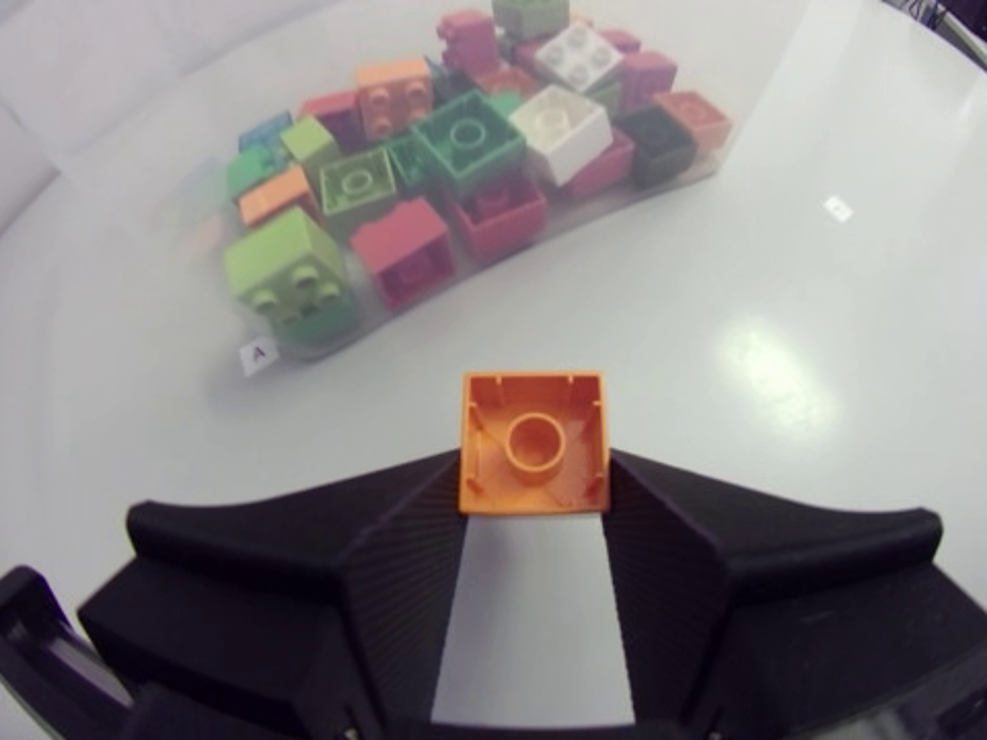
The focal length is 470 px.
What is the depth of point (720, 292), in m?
0.18
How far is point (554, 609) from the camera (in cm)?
12.8
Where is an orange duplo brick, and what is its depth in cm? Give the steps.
Pixel: (545, 420)
Edge pixels: (533, 373), (533, 512)
Apparent span = 512 - 373 = 139 px
Real span ≈ 3.2 cm
Depth = focal length * real span / apparent span = 470 * 3.2 / 139 = 10.8 cm
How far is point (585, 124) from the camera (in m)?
0.14
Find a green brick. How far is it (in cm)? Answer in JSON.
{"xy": [467, 140], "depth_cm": 12.0}
